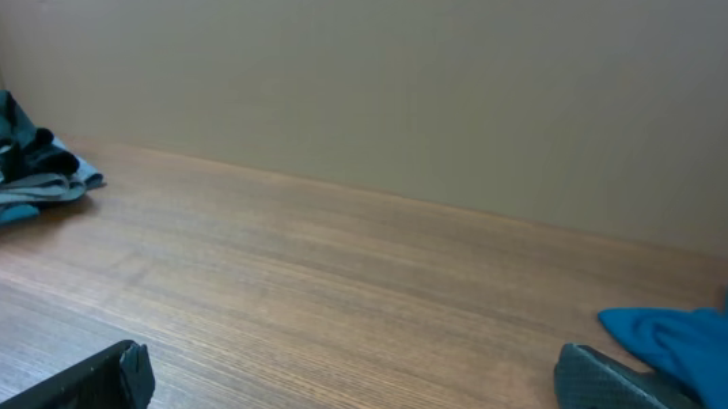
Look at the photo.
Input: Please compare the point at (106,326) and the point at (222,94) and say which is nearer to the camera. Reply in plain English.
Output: Checking the point at (106,326) against the point at (222,94), the one with less depth is the point at (106,326).
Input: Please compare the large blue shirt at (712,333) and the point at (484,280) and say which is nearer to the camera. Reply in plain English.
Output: Checking the large blue shirt at (712,333) against the point at (484,280), the one with less depth is the large blue shirt at (712,333).
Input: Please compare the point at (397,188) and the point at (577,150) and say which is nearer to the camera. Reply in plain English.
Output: Checking the point at (397,188) against the point at (577,150), the one with less depth is the point at (577,150).
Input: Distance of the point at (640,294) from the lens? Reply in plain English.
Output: The point at (640,294) lies at roughly 460 mm from the camera.
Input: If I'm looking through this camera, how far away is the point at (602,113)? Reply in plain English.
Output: The point at (602,113) lies at roughly 515 mm from the camera.
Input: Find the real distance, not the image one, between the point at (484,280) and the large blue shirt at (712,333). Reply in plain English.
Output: The direct distance between the point at (484,280) and the large blue shirt at (712,333) works out to 193 mm.
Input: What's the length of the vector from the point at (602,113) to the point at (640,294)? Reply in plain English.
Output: distance from the point at (602,113) to the point at (640,294) is roughly 206 mm
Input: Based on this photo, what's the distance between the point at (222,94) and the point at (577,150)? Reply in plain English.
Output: The real-world distance between the point at (222,94) and the point at (577,150) is approximately 519 mm.
